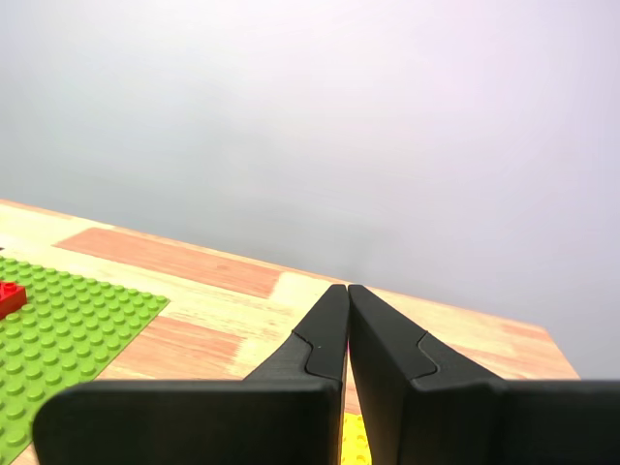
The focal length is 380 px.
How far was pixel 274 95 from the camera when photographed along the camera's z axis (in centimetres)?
96.0

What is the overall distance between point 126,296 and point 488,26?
0.897 m

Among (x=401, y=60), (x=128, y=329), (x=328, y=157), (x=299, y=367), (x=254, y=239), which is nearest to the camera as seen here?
(x=299, y=367)

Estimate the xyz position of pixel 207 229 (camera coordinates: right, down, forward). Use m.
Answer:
(-0.316, -0.010, 1.112)

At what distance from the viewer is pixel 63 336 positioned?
0.338m

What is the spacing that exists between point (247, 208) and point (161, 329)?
28.31 inches

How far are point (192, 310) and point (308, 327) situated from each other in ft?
1.193

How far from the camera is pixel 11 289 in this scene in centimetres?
34.9

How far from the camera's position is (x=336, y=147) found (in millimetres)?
978

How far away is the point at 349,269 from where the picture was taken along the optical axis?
1.085 meters

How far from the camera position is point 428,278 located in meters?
1.053

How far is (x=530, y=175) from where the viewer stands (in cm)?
92.4

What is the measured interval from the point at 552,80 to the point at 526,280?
49.5 cm

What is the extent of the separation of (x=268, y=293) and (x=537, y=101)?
0.788m

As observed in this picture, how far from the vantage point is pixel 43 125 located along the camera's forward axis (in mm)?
1083

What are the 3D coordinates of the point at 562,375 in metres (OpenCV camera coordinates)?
(0.273, 0.159, 0.421)

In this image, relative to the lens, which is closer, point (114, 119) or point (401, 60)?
point (401, 60)

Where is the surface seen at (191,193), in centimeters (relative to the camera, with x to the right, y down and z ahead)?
(-35.5, -11.1, 108.2)

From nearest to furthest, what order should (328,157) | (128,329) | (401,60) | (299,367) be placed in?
(299,367) → (128,329) → (401,60) → (328,157)

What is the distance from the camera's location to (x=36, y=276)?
1.327 ft

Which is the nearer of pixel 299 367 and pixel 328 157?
pixel 299 367

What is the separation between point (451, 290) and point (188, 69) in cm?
91.1

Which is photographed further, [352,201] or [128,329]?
[352,201]
